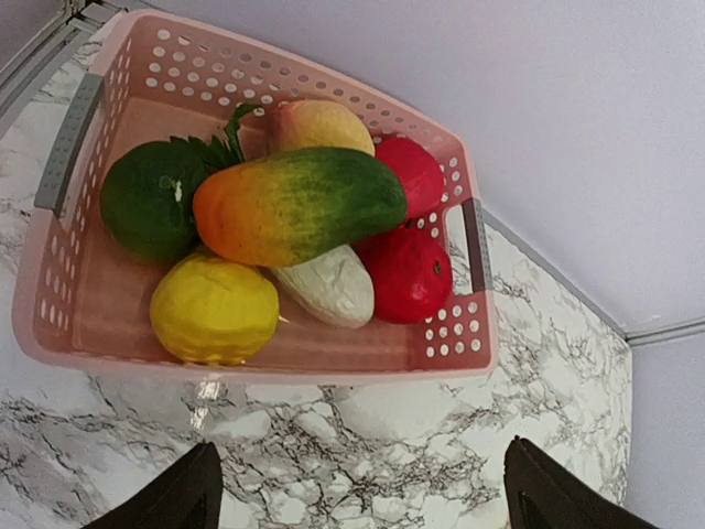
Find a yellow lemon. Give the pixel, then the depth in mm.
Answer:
(213, 309), 175 mm

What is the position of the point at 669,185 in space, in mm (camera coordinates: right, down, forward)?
(385, -107, 342)

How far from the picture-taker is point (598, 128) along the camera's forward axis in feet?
1.029

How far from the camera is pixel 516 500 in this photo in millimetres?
82

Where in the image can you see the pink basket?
(253,364)

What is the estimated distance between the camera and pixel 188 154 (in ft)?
0.643

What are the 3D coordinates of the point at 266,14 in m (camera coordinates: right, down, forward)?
(-0.086, -0.238, 0.281)

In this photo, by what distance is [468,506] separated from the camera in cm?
31.9

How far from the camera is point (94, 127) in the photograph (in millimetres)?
158

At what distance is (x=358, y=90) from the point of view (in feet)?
0.844

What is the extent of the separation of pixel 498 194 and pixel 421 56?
216 mm

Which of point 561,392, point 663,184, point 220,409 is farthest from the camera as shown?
point 561,392

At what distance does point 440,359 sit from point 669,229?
0.420 m

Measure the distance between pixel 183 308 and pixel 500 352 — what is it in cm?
35.0

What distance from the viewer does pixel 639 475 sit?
1.959ft

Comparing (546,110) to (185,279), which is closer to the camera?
(185,279)

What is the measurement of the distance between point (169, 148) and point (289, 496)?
243 mm

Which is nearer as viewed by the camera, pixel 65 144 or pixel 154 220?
pixel 65 144

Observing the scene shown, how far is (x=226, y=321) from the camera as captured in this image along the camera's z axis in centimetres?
17.7
